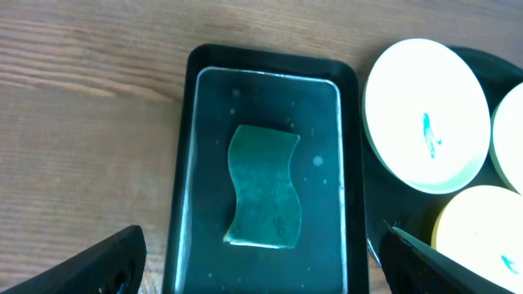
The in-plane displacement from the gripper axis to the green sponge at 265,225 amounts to 0.2 cm right and 11.0 cm down.
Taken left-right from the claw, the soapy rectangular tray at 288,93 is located 2.9 cm right.
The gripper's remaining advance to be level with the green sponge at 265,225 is 12.7 cm.
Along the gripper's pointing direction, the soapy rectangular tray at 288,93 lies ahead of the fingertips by 24.2 cm.
